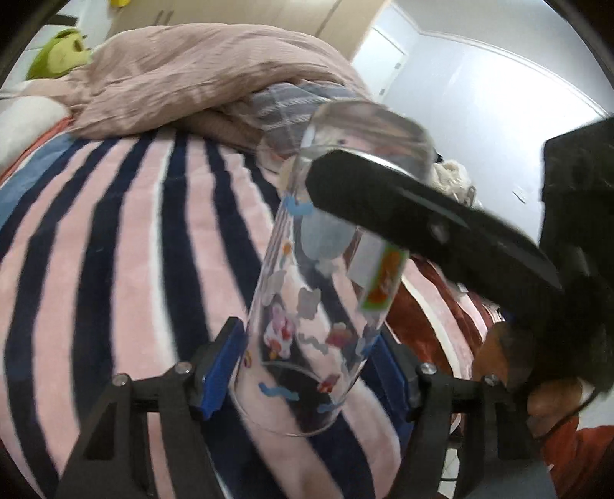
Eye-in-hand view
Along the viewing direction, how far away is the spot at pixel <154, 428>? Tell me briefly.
Somewhere near 8.4cm.
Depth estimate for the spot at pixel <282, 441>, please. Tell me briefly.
11.6cm, roughly.
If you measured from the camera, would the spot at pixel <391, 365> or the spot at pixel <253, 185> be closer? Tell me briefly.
The closer one is the spot at pixel <391, 365>.
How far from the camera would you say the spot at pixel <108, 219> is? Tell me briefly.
The depth is 16.2cm.
